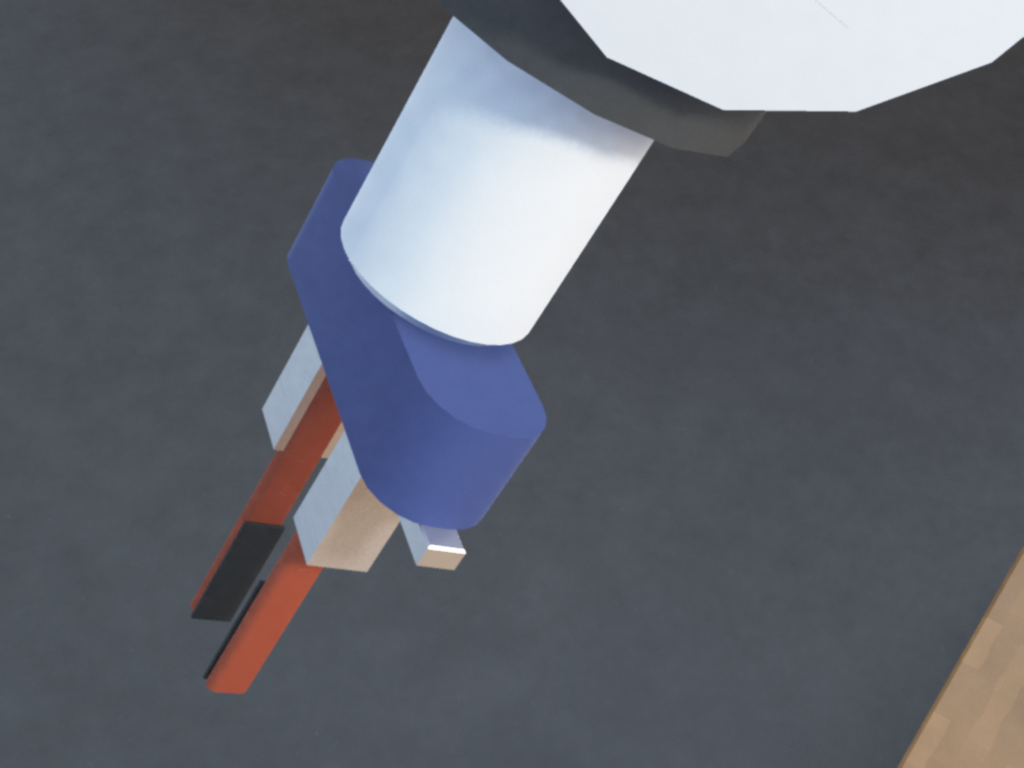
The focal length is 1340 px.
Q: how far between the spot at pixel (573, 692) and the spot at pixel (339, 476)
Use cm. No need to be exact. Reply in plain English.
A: Straight line: 126 cm.
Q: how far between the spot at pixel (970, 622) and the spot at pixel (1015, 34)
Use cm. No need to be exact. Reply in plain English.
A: Straight line: 148 cm.
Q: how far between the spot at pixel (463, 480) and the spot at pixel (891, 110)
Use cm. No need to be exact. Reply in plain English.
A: Straight line: 224 cm.
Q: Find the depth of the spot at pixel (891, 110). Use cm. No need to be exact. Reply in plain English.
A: 234 cm, roughly.
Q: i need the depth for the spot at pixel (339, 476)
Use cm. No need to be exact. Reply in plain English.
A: Somewhere near 29 cm.
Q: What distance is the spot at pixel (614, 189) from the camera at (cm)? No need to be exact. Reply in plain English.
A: The spot at pixel (614, 189) sits about 26 cm away.
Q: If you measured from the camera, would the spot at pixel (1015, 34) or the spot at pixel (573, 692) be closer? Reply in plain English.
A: The spot at pixel (1015, 34) is the nearer one.
